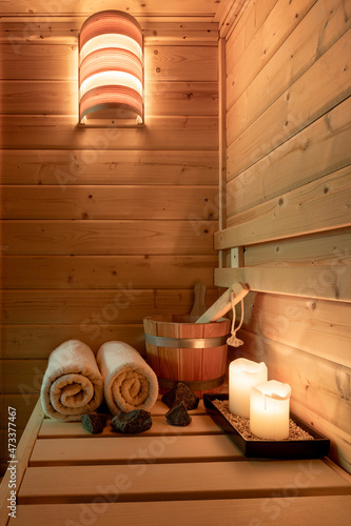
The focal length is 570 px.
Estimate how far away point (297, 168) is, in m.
1.27
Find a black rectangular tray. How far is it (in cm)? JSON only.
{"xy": [267, 444], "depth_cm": 113.6}
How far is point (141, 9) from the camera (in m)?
1.76
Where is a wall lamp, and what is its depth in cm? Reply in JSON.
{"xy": [111, 71], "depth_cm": 164.7}
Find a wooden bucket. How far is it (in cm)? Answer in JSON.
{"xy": [187, 351], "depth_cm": 143.9}
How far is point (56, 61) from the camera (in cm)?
180.2
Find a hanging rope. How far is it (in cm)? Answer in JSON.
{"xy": [233, 329], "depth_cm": 148.4}
